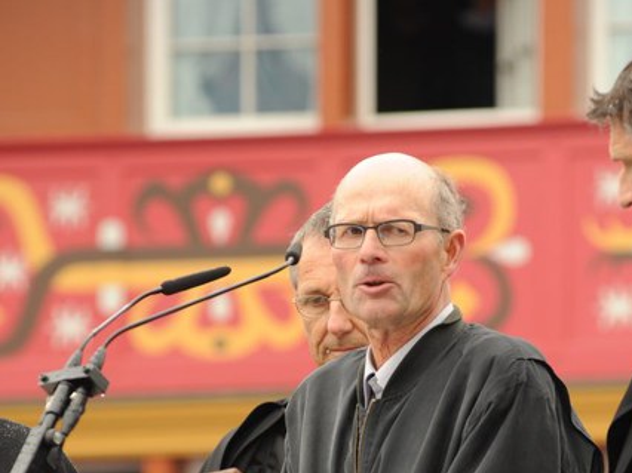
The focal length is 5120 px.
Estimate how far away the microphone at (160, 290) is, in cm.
1034.4
